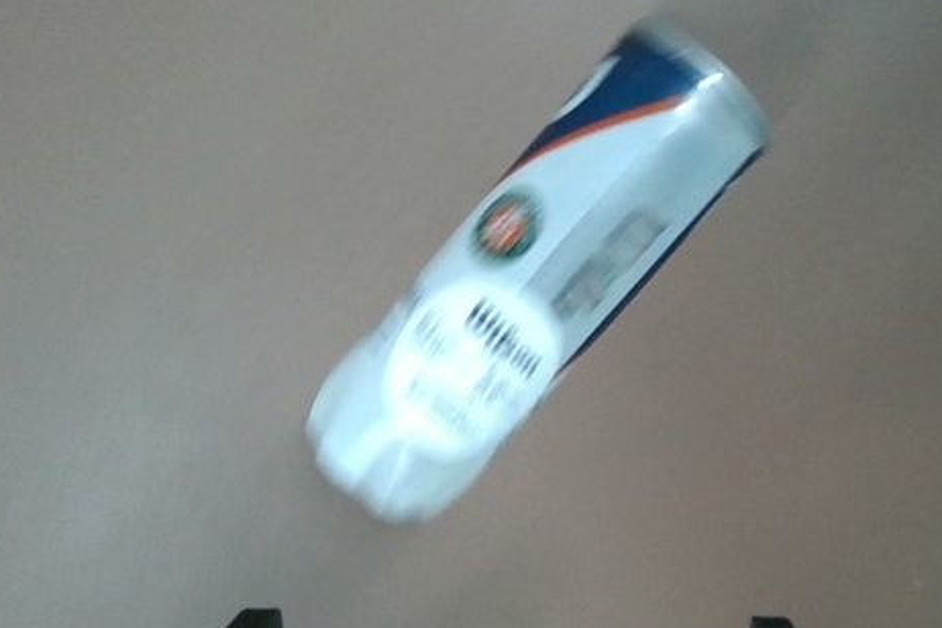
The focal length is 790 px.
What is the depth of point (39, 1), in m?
0.320
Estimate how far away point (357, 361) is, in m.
0.316
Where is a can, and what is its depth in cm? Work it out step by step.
Location: (663, 129)
Edges: (345, 490), (720, 62)
Apparent span = sqrt((720 - 345)**2 + (490 - 62)**2) = 569 px
Real span ~ 21.6 cm
Depth = focal length * real span / apparent span = 790 * 21.6 / 569 = 30.0 cm
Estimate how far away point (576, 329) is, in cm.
30.3
